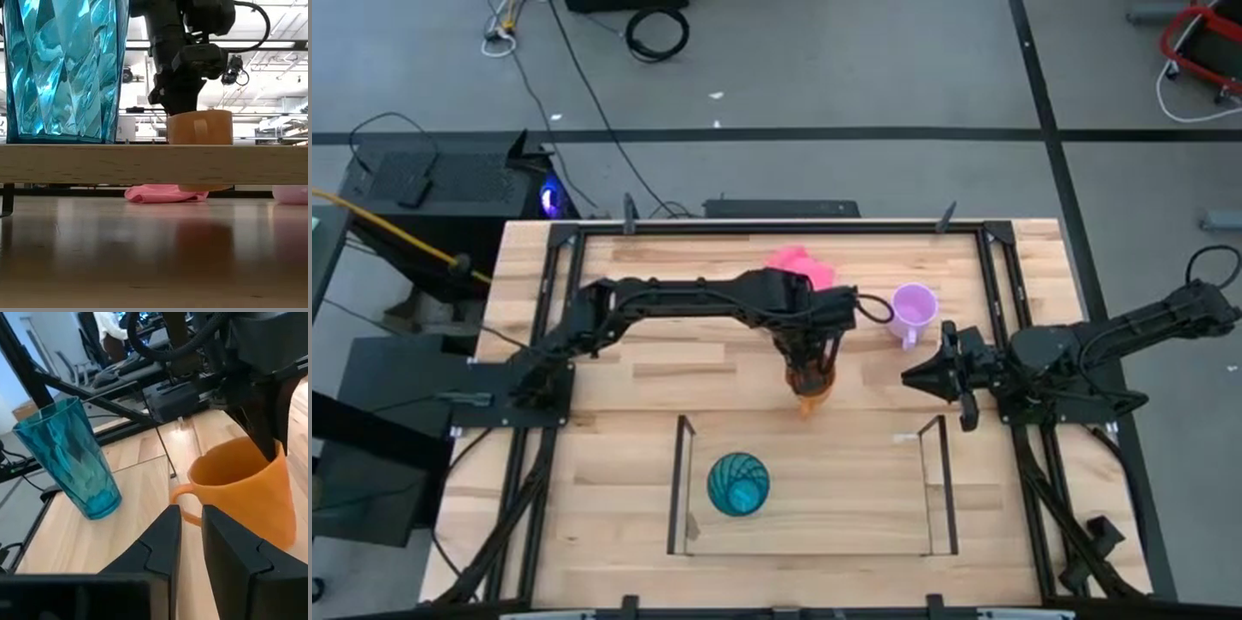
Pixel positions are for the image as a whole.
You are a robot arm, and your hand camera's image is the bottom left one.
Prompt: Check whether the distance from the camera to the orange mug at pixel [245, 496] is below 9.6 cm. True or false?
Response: False

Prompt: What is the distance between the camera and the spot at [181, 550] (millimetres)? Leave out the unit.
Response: 342

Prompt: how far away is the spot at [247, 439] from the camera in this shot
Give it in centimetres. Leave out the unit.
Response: 27.4

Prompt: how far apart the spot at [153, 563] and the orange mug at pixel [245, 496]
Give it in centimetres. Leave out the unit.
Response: 18.0

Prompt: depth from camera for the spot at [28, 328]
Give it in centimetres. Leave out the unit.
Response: 463.7

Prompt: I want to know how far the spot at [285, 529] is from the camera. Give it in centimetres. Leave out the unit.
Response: 25.9

